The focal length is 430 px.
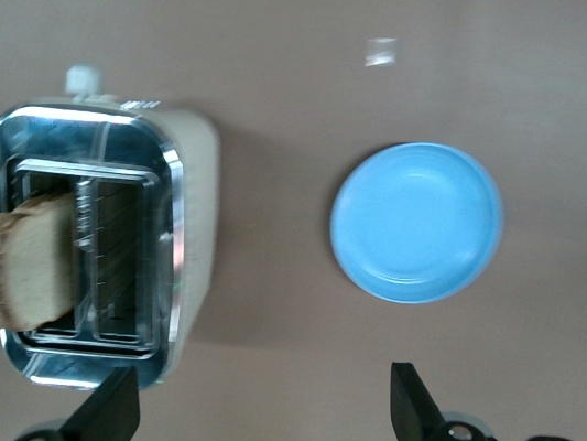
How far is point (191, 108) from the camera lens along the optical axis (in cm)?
48.8

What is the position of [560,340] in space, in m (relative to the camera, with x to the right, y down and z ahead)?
(0.362, 0.162, 0.576)

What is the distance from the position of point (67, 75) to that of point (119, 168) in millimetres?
232

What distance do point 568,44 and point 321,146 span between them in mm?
302

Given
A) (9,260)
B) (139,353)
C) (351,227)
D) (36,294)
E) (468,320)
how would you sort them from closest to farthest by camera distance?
1. (9,260)
2. (36,294)
3. (139,353)
4. (351,227)
5. (468,320)

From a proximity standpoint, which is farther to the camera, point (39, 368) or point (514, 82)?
point (514, 82)

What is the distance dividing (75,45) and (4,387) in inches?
18.30

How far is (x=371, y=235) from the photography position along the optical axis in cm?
52.6

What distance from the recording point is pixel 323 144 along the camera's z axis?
50.2cm

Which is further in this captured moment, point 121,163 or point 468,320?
point 468,320

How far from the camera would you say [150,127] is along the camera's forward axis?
31.7cm

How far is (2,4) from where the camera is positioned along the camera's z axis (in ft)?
1.496

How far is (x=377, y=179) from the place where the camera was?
1.653 feet

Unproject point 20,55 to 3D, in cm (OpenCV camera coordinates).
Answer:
(-30.5, -18.4, 47.0)

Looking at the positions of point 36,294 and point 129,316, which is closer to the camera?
point 36,294

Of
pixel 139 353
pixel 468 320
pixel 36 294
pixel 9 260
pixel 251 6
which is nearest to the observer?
pixel 9 260

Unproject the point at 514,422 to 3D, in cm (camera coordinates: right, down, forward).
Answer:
(31.7, 29.0, 61.1)

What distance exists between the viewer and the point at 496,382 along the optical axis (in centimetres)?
59.2

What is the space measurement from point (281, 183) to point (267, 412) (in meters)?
0.327

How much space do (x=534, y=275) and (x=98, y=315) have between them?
514 mm

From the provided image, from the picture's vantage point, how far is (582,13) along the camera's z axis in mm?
466

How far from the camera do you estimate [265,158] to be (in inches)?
19.90

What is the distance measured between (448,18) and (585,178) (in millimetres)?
258
